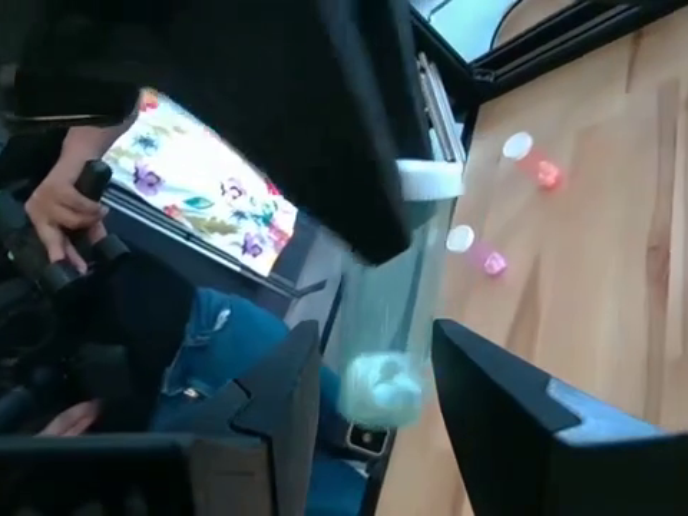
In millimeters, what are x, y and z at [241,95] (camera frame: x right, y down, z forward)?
(-14, -23, 65)

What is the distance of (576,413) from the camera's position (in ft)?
0.211

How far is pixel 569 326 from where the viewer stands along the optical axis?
0.365 m

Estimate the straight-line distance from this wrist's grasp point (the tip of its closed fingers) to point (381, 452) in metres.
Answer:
0.370

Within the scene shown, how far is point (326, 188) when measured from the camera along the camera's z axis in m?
0.067

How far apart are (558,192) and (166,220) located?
177.6 centimetres

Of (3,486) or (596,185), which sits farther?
(596,185)

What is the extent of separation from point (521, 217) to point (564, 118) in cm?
11.7

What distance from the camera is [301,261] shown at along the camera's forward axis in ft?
7.736

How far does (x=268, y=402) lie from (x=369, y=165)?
0.120 feet

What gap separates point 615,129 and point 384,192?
1.440 feet

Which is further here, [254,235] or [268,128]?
[254,235]

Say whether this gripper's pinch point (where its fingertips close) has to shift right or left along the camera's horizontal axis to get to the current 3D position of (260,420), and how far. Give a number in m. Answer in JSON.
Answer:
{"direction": "left", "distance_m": 0.021}

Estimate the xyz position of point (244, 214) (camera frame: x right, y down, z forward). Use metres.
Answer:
(-0.467, -0.205, 2.189)

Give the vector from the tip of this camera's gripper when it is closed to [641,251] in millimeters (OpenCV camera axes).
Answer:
(212, -24, 239)

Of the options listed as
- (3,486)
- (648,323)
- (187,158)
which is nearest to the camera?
(3,486)

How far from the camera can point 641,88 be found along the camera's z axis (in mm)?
418

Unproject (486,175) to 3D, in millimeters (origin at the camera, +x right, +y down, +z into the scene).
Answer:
(161, -93, 530)

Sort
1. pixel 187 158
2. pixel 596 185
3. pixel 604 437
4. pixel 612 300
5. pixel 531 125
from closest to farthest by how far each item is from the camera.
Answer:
pixel 604 437 < pixel 612 300 < pixel 596 185 < pixel 531 125 < pixel 187 158

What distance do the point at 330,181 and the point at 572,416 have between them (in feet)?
0.152

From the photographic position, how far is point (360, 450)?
44.4 cm

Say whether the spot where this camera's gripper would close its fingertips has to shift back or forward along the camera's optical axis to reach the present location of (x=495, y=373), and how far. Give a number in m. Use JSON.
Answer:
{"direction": "back", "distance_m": 0.031}

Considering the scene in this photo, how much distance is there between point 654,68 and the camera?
418 mm

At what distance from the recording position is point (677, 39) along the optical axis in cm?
41.3

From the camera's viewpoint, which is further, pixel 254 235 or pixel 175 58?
pixel 254 235

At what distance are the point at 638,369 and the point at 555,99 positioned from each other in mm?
309

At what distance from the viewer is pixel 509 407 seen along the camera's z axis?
70 mm
